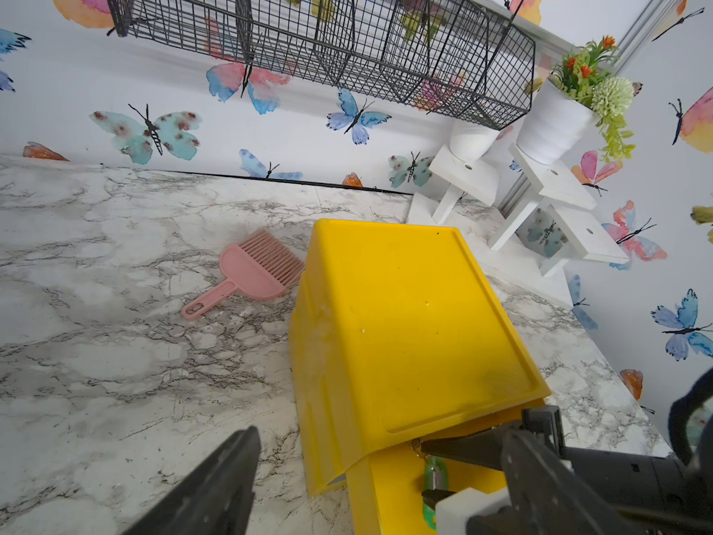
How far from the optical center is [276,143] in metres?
0.629

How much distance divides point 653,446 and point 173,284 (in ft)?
2.962

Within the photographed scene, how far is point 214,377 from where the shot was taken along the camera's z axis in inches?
15.46

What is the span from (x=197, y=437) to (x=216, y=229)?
30.6cm

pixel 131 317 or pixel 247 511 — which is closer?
pixel 247 511

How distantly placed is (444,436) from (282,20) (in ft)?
1.810

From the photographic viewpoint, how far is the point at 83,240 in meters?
0.452

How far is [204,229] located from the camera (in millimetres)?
525

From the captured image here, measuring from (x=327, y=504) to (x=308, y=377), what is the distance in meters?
0.146

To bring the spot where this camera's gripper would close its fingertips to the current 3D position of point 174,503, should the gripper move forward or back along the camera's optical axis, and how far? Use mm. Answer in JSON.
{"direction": "back", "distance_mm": 28}

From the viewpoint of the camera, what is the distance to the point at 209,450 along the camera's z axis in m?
0.347

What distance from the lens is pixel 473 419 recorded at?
219mm

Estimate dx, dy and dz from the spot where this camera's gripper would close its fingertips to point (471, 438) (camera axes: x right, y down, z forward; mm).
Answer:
(64, 49, 87)

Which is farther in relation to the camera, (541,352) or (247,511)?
(541,352)

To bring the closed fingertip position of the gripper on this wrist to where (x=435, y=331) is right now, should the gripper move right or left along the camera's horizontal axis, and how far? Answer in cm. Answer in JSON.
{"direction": "right", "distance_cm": 6.3}

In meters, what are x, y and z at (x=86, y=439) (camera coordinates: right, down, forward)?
(-0.274, 0.164, 0.325)

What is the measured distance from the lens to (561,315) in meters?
0.687

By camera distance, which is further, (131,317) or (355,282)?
(131,317)

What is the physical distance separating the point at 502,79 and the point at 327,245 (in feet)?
1.880

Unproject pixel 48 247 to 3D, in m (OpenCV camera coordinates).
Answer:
(-0.406, -0.024, 0.432)

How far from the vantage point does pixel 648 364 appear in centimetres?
63.2

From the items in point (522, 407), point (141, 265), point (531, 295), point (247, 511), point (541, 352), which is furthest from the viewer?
point (531, 295)

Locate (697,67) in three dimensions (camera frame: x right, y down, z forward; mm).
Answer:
(675, -373, 546)

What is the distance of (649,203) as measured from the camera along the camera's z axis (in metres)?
0.624

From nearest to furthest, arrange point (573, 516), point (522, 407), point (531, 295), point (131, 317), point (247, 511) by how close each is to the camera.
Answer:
point (573, 516)
point (247, 511)
point (522, 407)
point (131, 317)
point (531, 295)

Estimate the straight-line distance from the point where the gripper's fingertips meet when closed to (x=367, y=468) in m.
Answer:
0.114

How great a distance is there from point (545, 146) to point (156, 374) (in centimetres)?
73.2
